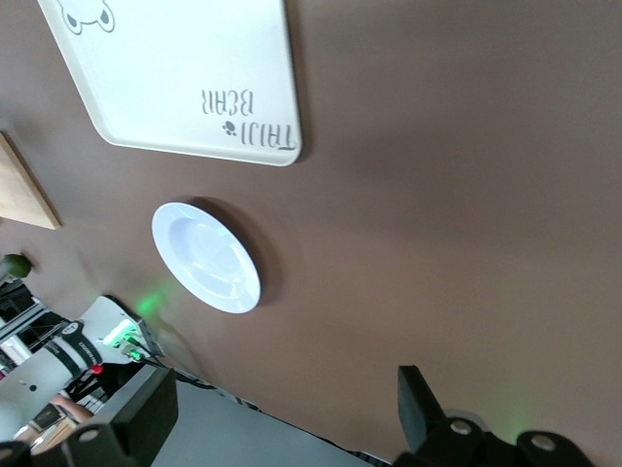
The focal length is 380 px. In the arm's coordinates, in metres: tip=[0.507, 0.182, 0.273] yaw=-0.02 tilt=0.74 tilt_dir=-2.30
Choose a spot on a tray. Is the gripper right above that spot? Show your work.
Tray: at (186, 79)
Spot straight below the gripper: (446, 144)
Offset right in the image ≈ -0.317 m
Offset up in the image ≈ 0.021 m
Image right, in the arm's axes = (cos(yaw), sin(yaw)) = (cos(-0.02), sin(-0.02)) = (1.000, -0.020)
Image up, in the arm's axes = (-sin(yaw), cos(yaw)) = (0.020, 1.000)
Move = offset right * image right + offset up * image up = -0.317 * (1.000, -0.020) + 0.021 * (0.020, 1.000) = (-0.317, 0.027) m
Goal = tip + move = (0.507, 0.182) + (-0.317, 0.027) = (0.190, 0.209) m
Distance to move = sqrt((-0.317)^2 + 0.027^2) = 0.318 m
Lined up (within 0.02 m)? 0.318 >= 0.02, so no
